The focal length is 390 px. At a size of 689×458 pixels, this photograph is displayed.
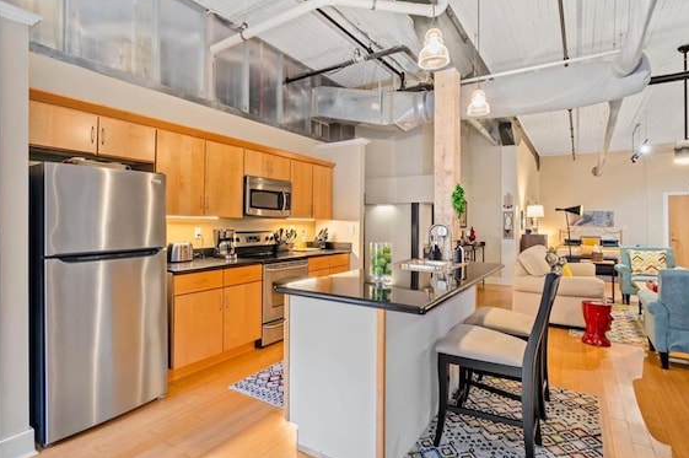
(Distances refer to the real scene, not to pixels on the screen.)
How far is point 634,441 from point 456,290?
1501 millimetres

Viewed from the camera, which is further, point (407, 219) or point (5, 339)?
point (407, 219)

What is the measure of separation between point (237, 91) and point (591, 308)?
4711 millimetres

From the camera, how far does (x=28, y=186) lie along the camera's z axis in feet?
7.21

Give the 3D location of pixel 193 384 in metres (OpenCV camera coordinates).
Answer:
(-1.23, 1.26, 3.11)

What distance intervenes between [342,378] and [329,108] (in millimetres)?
4514

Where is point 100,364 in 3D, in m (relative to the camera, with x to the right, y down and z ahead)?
(-1.57, 0.87, 2.44)

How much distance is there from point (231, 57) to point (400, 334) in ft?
13.2

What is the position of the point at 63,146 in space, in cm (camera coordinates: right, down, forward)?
(-198, -58, 267)

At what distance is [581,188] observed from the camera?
11057 millimetres

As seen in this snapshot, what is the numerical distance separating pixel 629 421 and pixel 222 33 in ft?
16.9

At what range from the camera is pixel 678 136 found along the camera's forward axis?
924cm

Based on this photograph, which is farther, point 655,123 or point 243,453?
point 655,123

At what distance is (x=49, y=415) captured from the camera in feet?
7.22

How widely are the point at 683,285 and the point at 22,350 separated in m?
4.91

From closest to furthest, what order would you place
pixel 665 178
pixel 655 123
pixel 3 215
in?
pixel 3 215
pixel 655 123
pixel 665 178

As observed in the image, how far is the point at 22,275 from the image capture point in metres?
2.13

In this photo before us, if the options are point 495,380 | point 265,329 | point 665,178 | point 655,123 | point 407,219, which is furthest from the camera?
point 665,178

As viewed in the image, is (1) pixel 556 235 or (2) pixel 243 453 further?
(1) pixel 556 235

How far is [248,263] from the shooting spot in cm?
376

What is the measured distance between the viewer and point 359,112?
5.63 metres

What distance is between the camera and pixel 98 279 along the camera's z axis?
243 centimetres

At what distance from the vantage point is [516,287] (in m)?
5.08
